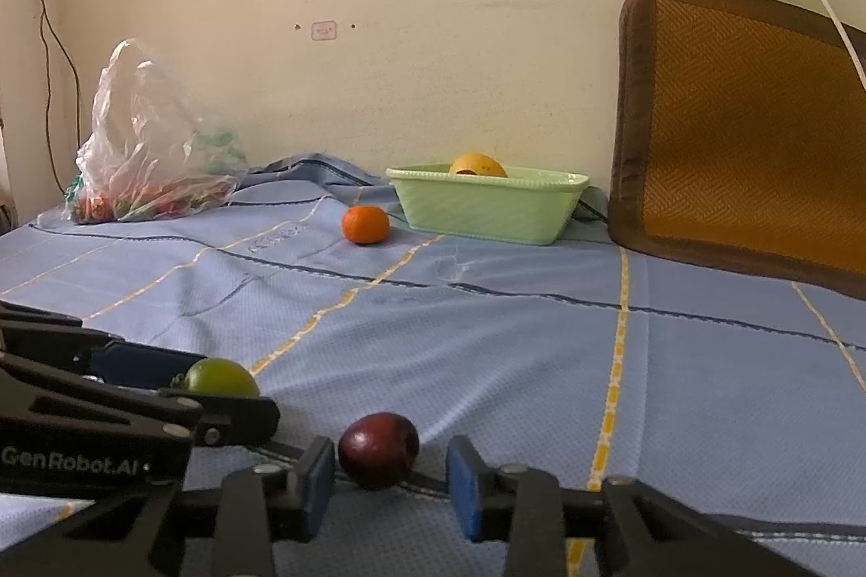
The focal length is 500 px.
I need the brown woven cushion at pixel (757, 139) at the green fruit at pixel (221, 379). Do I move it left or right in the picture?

left

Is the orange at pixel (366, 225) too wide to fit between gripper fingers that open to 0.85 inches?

yes

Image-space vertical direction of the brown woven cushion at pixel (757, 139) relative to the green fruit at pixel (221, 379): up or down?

up

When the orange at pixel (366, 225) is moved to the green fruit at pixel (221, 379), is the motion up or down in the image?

down

